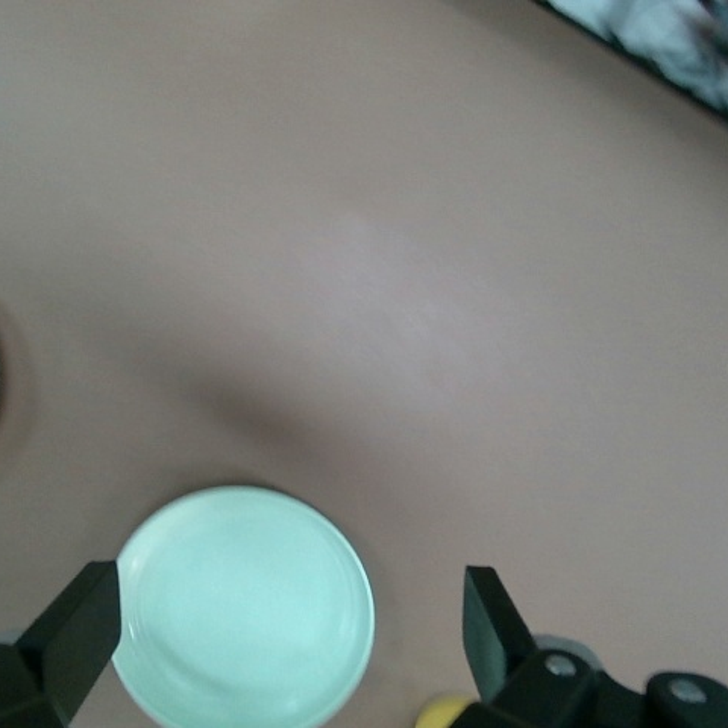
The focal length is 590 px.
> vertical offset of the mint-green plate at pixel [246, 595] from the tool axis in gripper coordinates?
down by 148 mm
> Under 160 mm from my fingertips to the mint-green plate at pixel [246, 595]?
no
